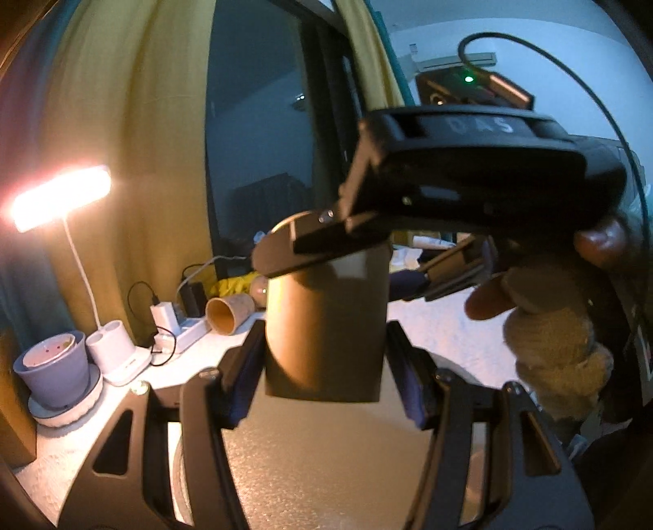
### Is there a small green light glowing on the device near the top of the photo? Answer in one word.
Yes

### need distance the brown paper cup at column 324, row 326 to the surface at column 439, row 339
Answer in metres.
0.280m

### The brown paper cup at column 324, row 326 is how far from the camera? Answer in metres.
0.090m

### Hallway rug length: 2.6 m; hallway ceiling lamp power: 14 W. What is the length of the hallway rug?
2.6 m

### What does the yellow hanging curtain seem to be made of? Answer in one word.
Fabric

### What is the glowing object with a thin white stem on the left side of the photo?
It is a white desk lamp that is switched on.

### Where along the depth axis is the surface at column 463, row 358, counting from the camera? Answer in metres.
0.255m

